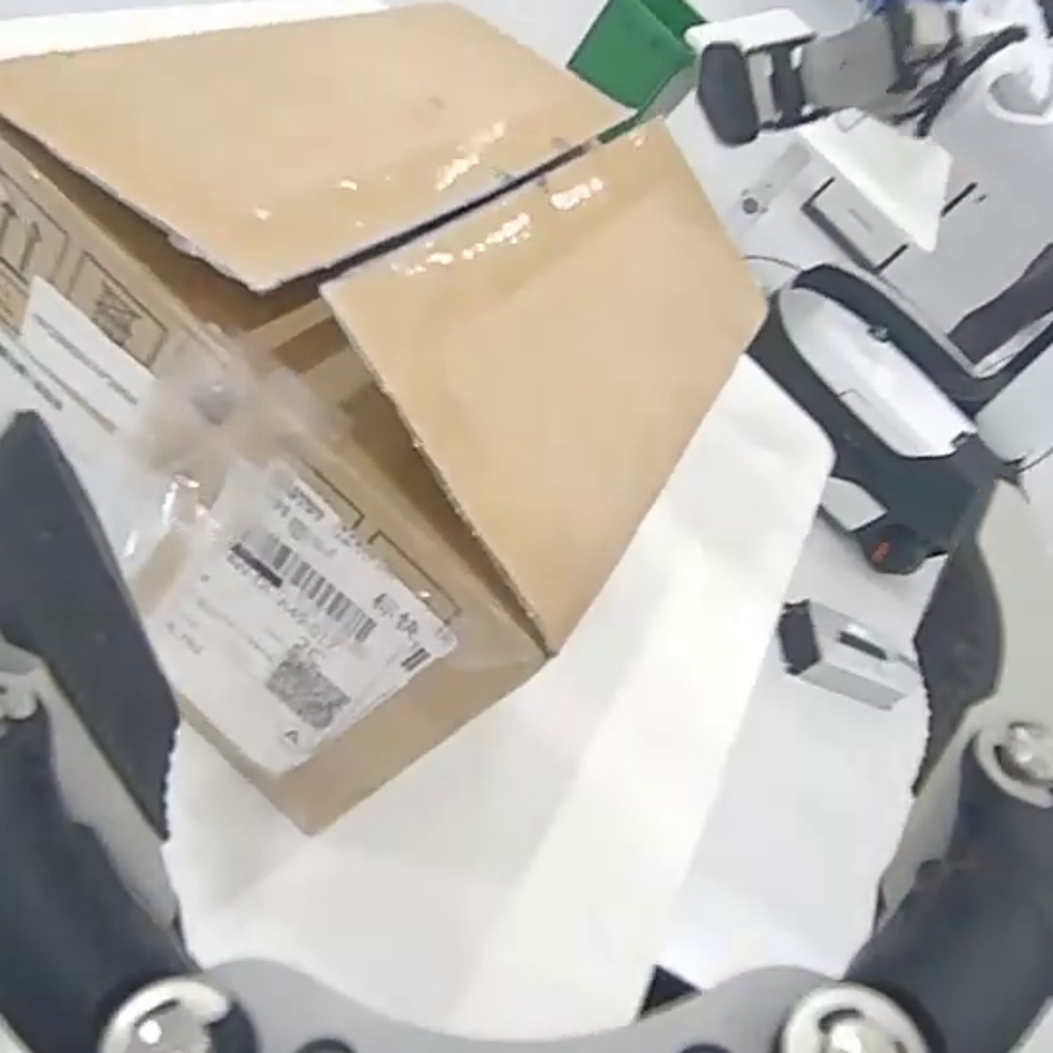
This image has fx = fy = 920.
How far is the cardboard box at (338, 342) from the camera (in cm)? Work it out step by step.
Real size ≈ 23.5 cm
Edges: (36, 57), (599, 588)
Size in the image = sqrt((599 - 36)^2 + (588 - 57)^2) = 774 px
Distance = focal length * real size / size in the image = 920 * 23.5 / 774 = 27.9 cm
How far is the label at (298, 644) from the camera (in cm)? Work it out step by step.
Real size ≈ 7.3 cm
Edges: (206, 552), (367, 713)
Size in the image = sqrt((367 - 206)^2 + (713 - 552)^2) = 228 px
Distance = focal length * real size / size in the image = 920 * 7.3 / 228 = 29.5 cm
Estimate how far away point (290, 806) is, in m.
0.34
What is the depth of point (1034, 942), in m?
0.07
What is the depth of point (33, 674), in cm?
8.3
